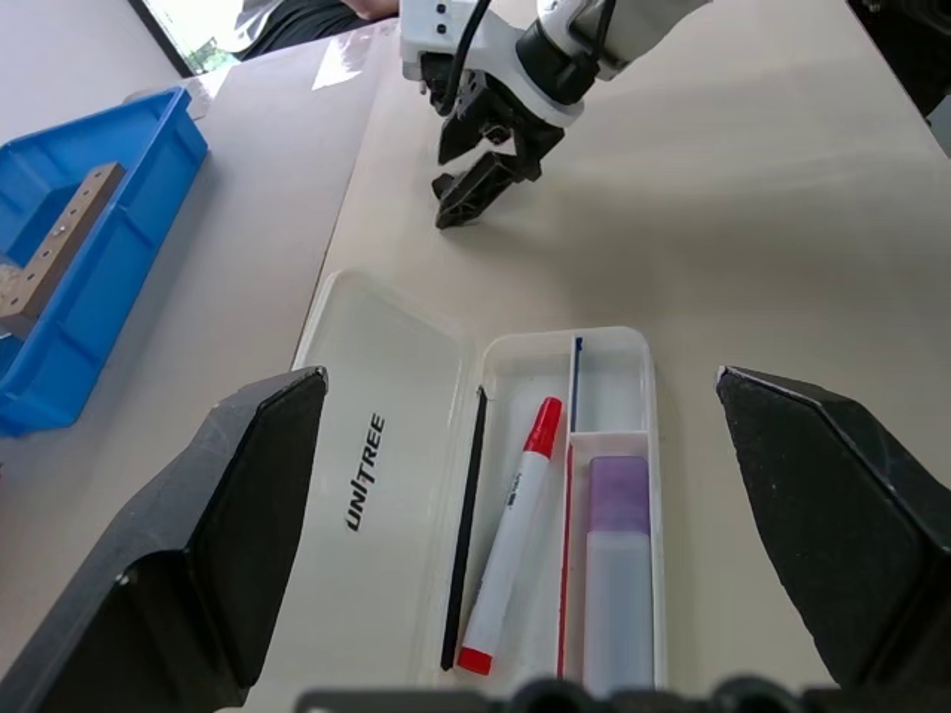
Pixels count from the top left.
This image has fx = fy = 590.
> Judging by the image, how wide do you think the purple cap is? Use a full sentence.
The width across the purple cap works out to 0.024 m.
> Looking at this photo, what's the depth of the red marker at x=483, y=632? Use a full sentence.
The distance from the camera to the red marker at x=483, y=632 comes out to 0.236 m.
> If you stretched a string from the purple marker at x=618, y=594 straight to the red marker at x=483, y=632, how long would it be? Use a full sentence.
The real-world distance between the purple marker at x=618, y=594 and the red marker at x=483, y=632 is approximately 0.056 m.
